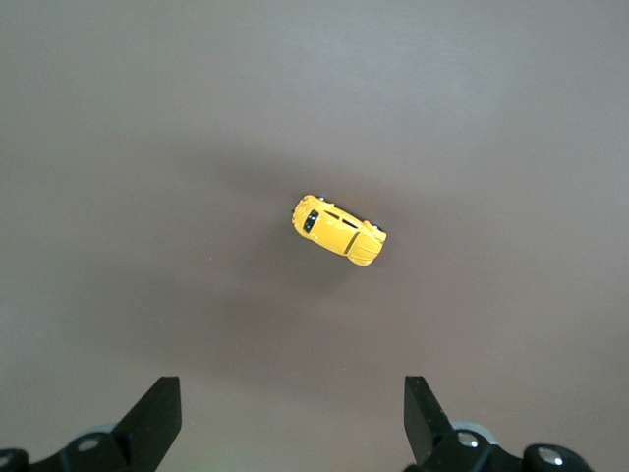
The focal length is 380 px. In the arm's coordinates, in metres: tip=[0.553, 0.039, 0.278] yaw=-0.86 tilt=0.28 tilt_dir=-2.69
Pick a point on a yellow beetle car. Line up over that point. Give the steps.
Yellow beetle car: at (338, 229)
Going straight down, the gripper lands at: (324, 215)
Offset right in the picture ≈ 0.015 m
Offset up in the picture ≈ -0.014 m
Picture right, in the arm's axes = (cos(yaw), sin(yaw)) = (cos(-0.86), sin(-0.86)) = (0.652, -0.758)
Picture up, in the arm's axes = (-sin(yaw), cos(yaw)) = (0.758, 0.652)
Move = offset right * picture right + offset up * picture up = 0.015 * (0.652, -0.758) + (-0.014) * (0.758, 0.652) = (-0.001, -0.020) m
Target = tip + move = (0.553, 0.039) + (-0.001, -0.020) = (0.552, 0.019) m
Length of the move = sqrt((-0.001)^2 + (-0.020)^2) = 0.02002 m
Already lined up (within 0.02 m)? 0.02002 >= 0.02, so no
